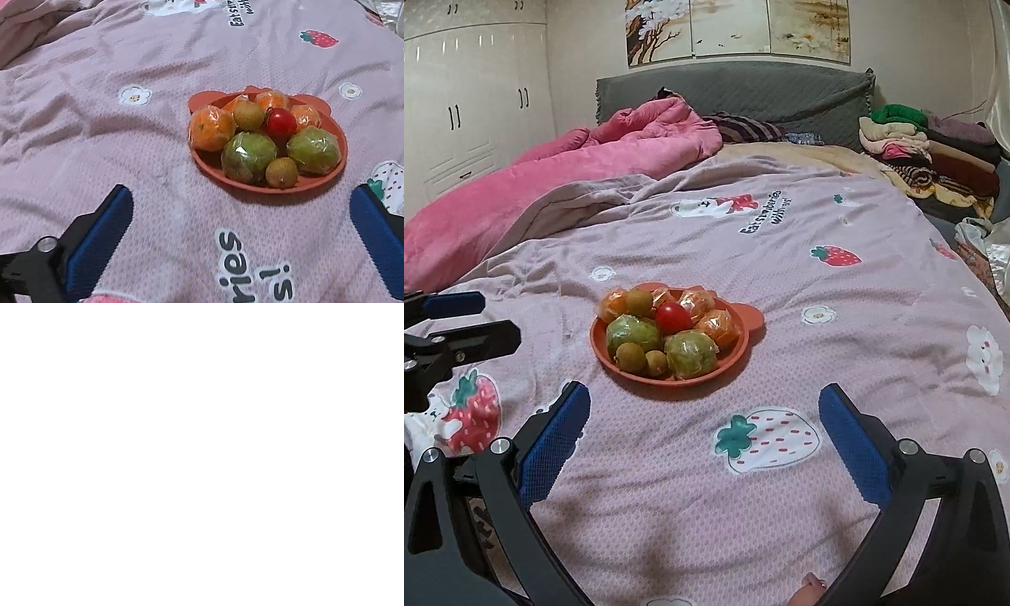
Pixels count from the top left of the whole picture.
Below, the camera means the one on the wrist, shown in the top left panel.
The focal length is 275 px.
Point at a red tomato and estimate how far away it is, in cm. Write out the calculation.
Location: (282, 122)
Endpoints: (279, 139), (284, 109)
Size in pixels = sqrt((284 - 279)^2 + (139 - 109)^2) = 30 px
Real size: about 2.9 cm
Depth = focal length * real size / size in pixels = 275 * 2.9 / 30 = 26.6 cm
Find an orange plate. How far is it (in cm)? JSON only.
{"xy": [323, 183], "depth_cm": 22.5}
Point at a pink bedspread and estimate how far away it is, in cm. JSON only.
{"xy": [71, 115], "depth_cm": 23.5}
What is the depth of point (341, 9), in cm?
60.2
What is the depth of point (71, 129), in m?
0.234
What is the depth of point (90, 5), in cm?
41.6
